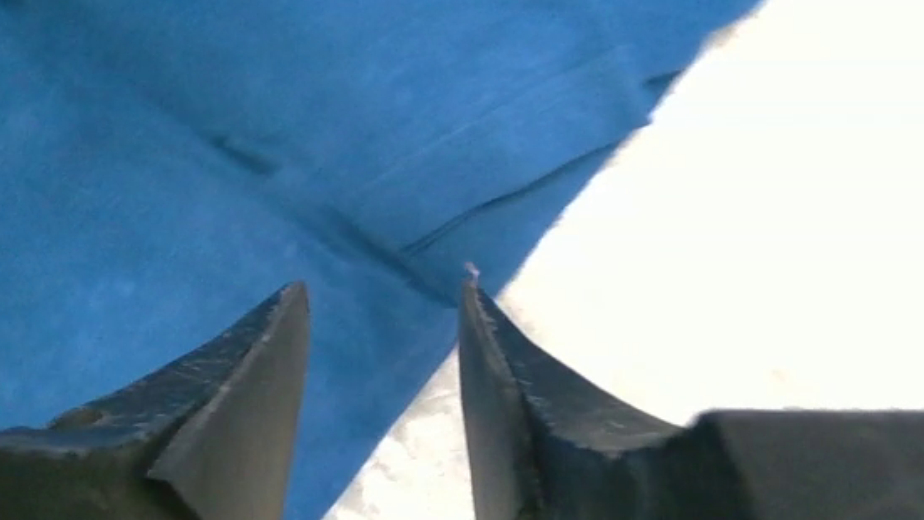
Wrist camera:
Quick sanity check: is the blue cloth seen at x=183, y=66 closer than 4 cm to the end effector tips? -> nope
